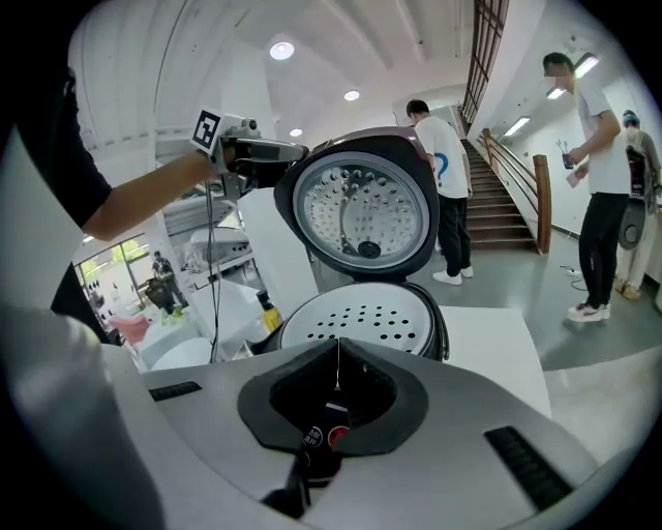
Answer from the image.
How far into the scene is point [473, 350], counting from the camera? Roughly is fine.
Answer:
278 millimetres.
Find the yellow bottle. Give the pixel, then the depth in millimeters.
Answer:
[267, 312], 413 millimetres
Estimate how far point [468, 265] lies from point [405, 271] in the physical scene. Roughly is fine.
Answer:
1710 millimetres.
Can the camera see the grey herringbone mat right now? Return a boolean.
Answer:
False
